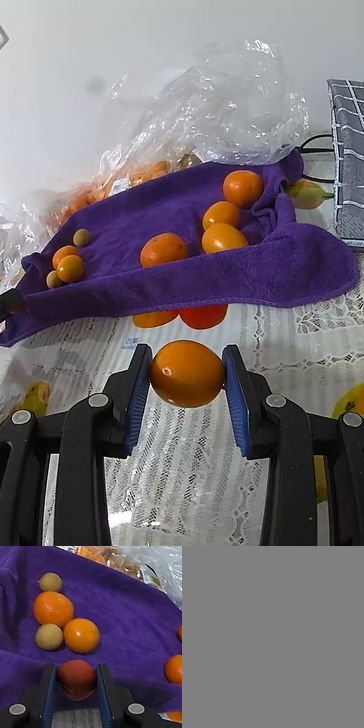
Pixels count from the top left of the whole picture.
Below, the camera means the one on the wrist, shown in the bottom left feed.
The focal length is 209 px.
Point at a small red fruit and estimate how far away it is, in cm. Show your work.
Pixel: (76, 678)
Edges: (69, 661), (86, 698)
Span in pixels = √((86 - 69)² + (698 - 661)²) = 41 px
Actual span ≈ 2.4 cm
Depth = focal length × actual span / span in pixels = 209 × 2.4 / 41 = 12.2 cm
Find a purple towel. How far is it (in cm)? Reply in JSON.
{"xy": [126, 618], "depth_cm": 29.4}
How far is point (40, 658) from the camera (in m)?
0.18
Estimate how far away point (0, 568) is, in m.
0.17
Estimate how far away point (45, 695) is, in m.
0.09
